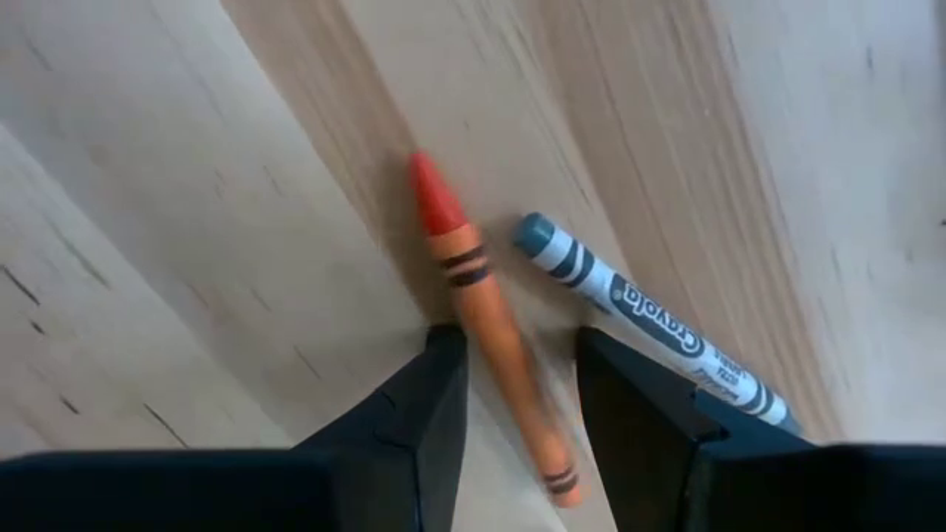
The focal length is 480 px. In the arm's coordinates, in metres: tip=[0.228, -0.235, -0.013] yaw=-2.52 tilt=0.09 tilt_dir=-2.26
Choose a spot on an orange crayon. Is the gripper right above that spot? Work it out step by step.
Orange crayon: at (495, 333)
Going straight down, the gripper lands at: (529, 347)
Gap right in the image: about -0.008 m
Gap up in the image: about 0.007 m
Image right, in the arm's axes = (cos(yaw), sin(yaw)) = (cos(-2.52), sin(-2.52)) = (-0.813, -0.582)
Image up, in the arm's axes = (-sin(yaw), cos(yaw)) = (0.582, -0.813)
Move = gap right * image right + gap up * image up = -0.008 * (-0.813, -0.582) + 0.007 * (0.582, -0.813) = (0.011, -0.001) m
Target = tip + move = (0.228, -0.235) + (0.011, -0.001) = (0.239, -0.236) m
Distance to move = sqrt(0.011^2 + (-0.001)^2) = 0.011 m
Lined up (within 0.02 m)? 0.011 < 0.02, so yes
